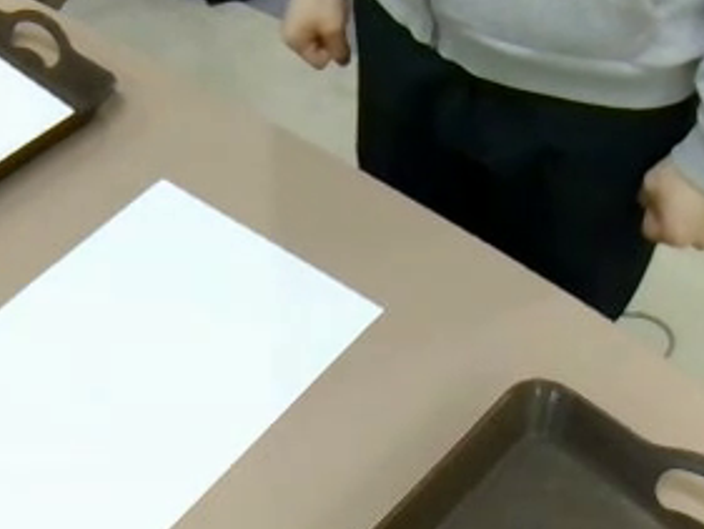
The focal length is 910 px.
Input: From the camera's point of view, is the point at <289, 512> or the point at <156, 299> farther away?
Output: point at <156, 299>
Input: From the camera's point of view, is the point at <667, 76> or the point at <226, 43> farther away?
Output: point at <226, 43>
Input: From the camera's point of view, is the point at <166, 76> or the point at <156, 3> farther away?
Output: point at <156, 3>
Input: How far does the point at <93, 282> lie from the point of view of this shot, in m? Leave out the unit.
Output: 0.63
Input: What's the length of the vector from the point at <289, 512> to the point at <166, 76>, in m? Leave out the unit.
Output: 0.44
